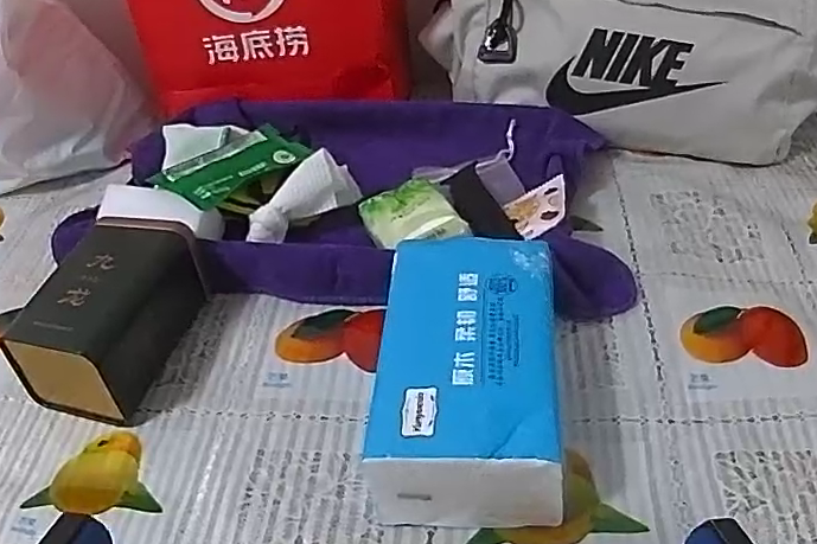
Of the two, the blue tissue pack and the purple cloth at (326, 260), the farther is the purple cloth.
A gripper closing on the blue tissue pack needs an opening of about 8.4 cm.
